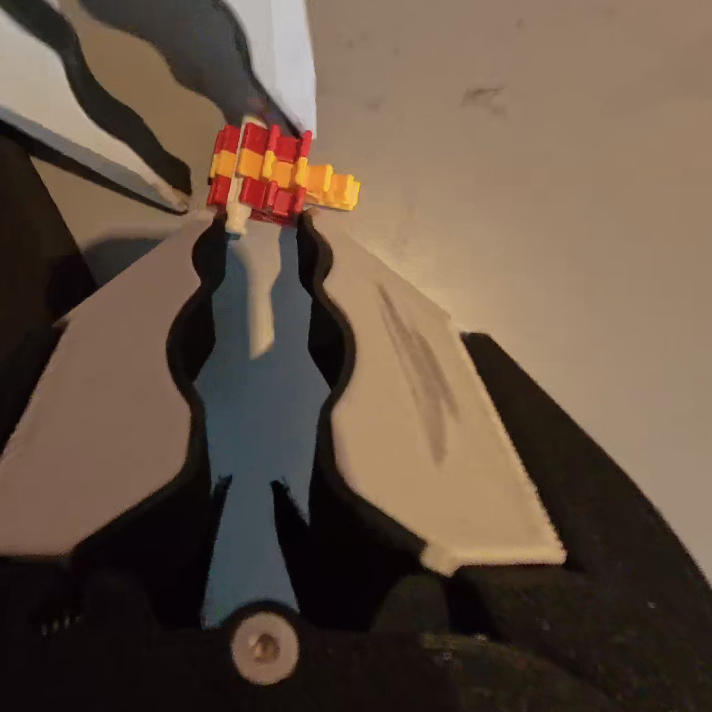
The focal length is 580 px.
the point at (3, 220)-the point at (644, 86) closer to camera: the point at (3, 220)
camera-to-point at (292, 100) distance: 12 centimetres
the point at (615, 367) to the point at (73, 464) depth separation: 10 centimetres
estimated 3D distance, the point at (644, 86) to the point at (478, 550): 15 centimetres
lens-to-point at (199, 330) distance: 10 centimetres
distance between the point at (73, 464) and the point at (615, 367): 14 centimetres
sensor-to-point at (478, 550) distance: 7 centimetres
